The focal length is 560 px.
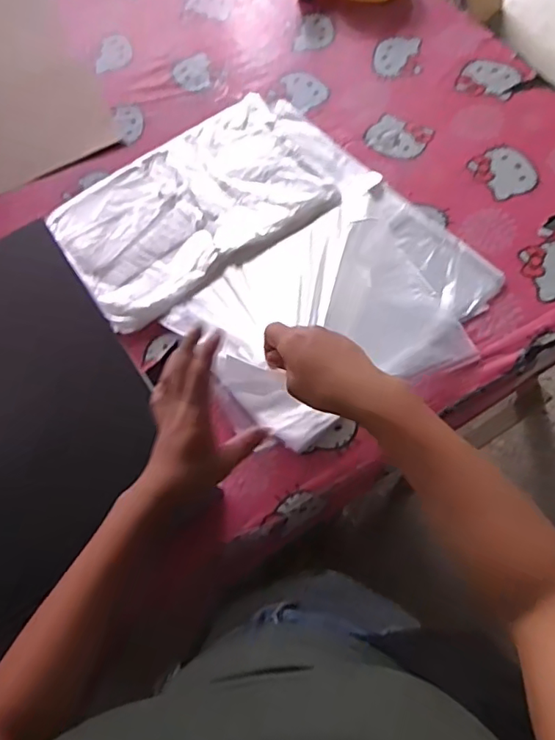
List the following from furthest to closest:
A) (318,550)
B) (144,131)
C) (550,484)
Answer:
(550,484) > (318,550) > (144,131)

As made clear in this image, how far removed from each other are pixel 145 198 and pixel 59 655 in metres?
0.527

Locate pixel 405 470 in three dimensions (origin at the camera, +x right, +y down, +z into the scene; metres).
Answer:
(0.101, 0.079, 0.438)

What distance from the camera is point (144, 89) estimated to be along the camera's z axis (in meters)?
0.800

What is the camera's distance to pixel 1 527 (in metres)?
0.659

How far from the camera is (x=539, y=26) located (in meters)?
2.048

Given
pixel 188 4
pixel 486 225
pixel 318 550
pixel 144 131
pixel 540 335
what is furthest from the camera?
pixel 318 550

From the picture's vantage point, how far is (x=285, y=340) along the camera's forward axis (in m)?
0.469

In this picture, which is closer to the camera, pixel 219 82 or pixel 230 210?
pixel 230 210

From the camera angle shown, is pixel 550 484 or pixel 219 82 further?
pixel 550 484

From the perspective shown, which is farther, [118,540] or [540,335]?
[540,335]

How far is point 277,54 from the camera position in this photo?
819 millimetres

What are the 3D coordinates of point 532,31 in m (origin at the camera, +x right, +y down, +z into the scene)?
(0.951, -1.262, 2.076)

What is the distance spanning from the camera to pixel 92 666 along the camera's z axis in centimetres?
40.8

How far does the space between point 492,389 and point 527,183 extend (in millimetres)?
281

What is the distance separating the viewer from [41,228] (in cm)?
65.9

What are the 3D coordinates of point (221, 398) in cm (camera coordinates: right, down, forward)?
(-5.9, 3.0, 58.6)

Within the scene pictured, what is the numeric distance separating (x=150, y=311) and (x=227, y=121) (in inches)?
11.76

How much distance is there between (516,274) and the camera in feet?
2.087

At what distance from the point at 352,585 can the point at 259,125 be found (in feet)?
2.129

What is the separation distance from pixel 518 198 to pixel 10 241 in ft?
1.996

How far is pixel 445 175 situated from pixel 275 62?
0.312 metres

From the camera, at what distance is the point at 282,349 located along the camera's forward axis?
1.546ft
